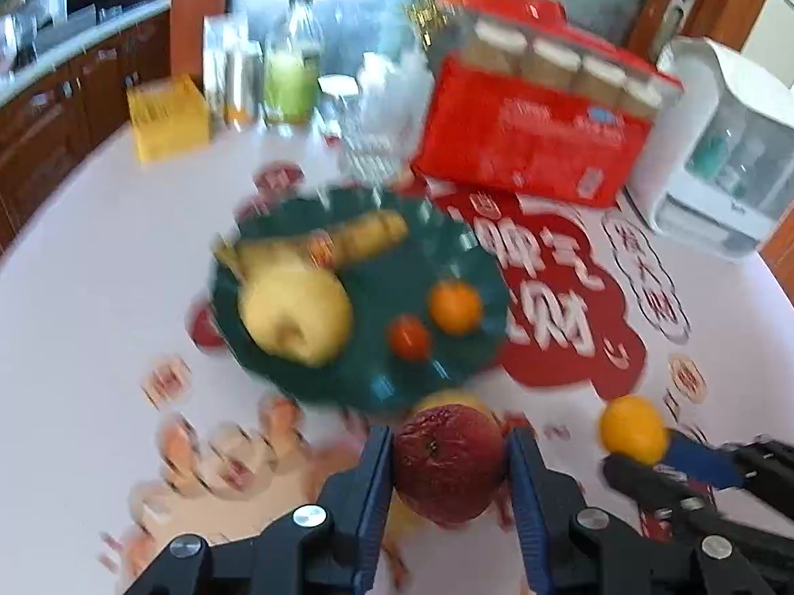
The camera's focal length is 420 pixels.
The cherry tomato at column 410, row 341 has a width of 30 mm.
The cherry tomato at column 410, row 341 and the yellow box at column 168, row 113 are 430 mm apart.
